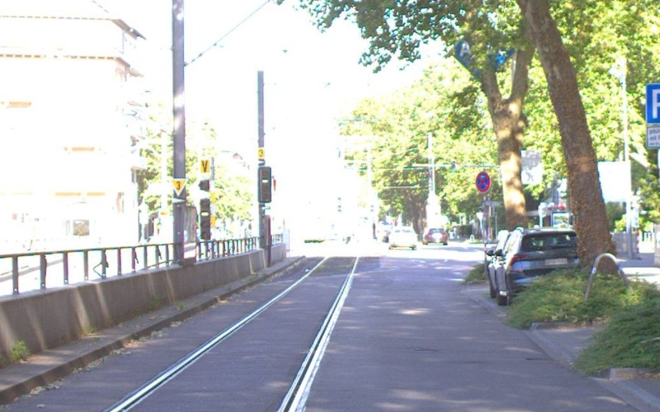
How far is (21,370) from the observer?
69.6 feet

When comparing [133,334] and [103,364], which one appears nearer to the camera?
[103,364]

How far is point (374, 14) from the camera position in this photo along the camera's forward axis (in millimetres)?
65207

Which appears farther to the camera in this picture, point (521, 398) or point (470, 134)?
point (470, 134)

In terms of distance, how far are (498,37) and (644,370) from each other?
35.1 m

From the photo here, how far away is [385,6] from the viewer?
61.0 m

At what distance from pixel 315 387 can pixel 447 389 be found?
129 centimetres

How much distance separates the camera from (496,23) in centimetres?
6139

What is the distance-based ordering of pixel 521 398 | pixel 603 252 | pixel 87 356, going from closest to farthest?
1. pixel 521 398
2. pixel 87 356
3. pixel 603 252

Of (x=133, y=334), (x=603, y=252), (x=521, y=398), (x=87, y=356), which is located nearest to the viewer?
(x=521, y=398)

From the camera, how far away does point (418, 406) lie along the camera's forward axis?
18.7m

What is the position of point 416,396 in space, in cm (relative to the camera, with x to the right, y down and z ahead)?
(78, 171, 2000)

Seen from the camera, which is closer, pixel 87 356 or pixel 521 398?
pixel 521 398

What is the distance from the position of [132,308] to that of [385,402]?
13177mm

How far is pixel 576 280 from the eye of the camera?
115ft

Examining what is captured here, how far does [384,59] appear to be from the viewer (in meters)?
62.9

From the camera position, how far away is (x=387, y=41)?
62.4 meters

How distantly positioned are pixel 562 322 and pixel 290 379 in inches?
476

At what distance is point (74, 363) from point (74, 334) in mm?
3694

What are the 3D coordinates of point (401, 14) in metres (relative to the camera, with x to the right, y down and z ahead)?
(2.06, -5.46, 63.75)

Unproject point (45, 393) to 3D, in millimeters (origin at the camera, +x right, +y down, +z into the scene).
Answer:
(-2544, 1667, 19875)

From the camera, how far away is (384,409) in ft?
60.0

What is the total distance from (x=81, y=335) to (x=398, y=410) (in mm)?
9181
